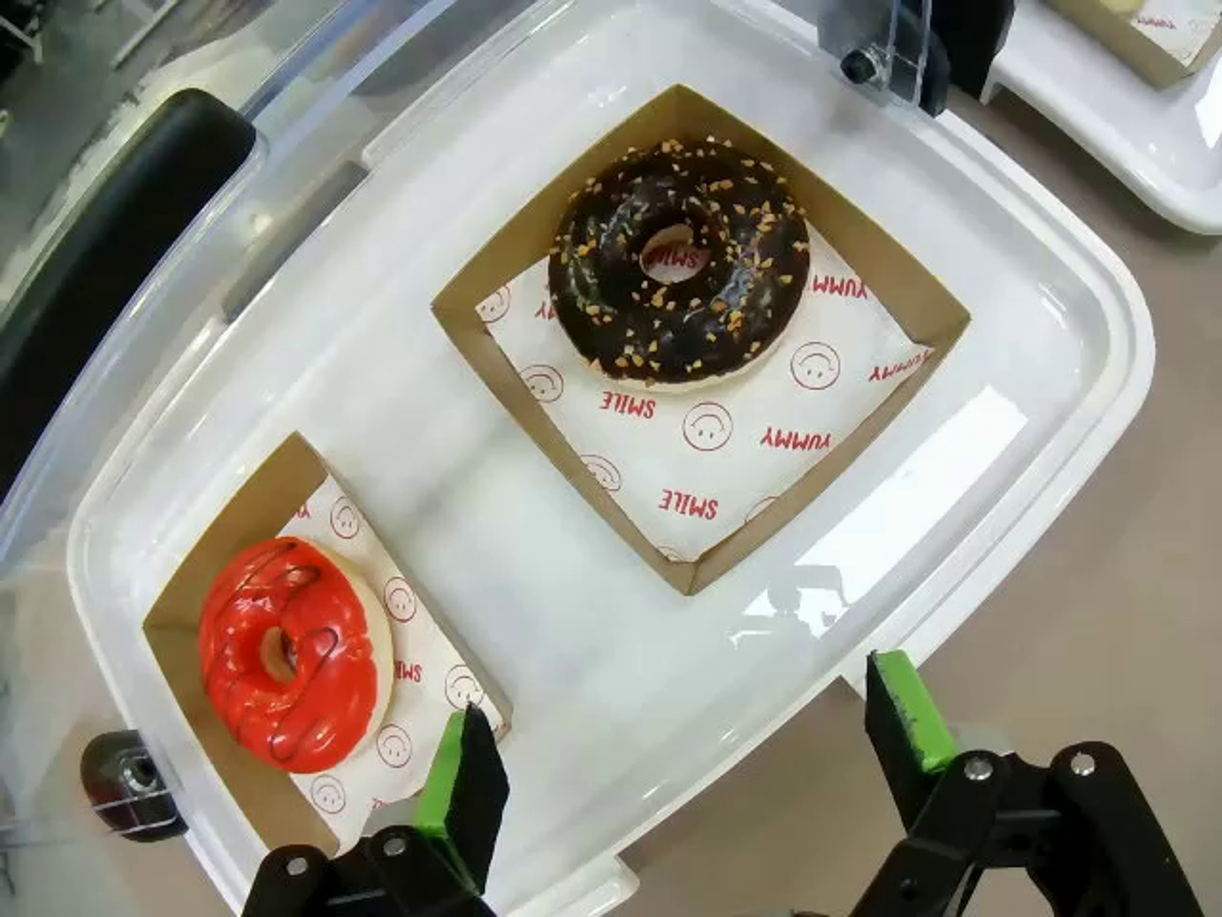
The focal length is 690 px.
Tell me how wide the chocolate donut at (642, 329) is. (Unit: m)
0.088 meters
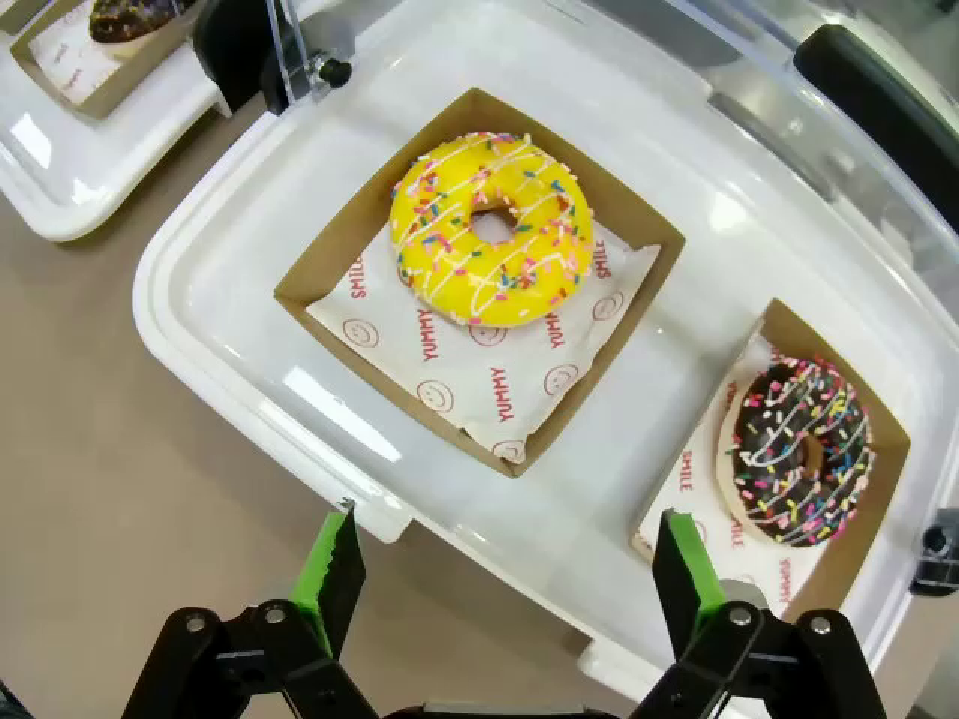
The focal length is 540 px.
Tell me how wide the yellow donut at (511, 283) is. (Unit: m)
0.090 meters
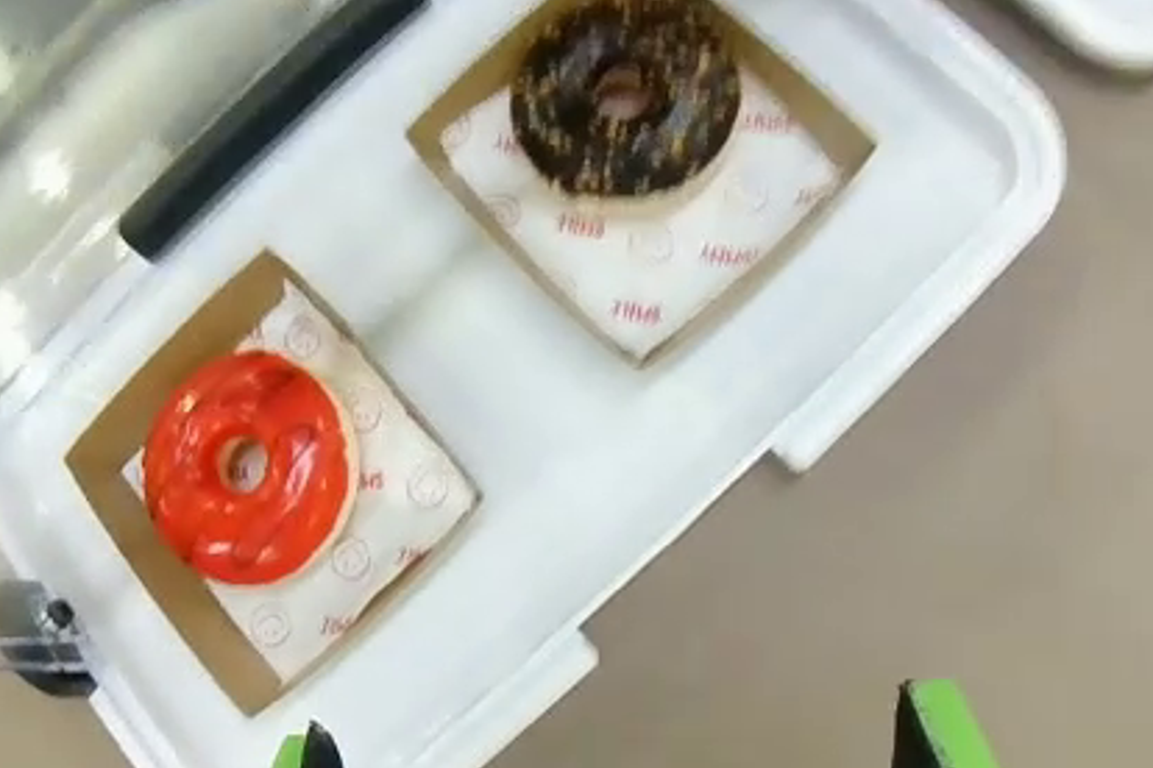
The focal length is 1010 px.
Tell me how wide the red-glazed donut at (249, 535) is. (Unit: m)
0.088 meters
